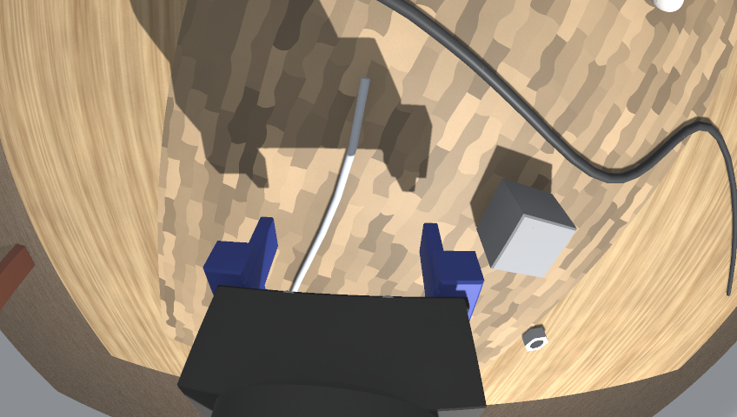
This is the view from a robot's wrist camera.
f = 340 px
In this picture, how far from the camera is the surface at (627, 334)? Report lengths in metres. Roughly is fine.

0.27m

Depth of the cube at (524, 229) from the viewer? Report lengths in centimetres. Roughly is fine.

15cm

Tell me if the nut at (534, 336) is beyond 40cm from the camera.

Nope

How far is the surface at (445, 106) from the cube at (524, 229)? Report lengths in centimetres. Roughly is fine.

7cm

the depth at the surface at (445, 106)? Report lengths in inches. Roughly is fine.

6in

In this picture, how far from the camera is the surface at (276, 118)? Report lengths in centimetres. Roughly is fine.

16cm

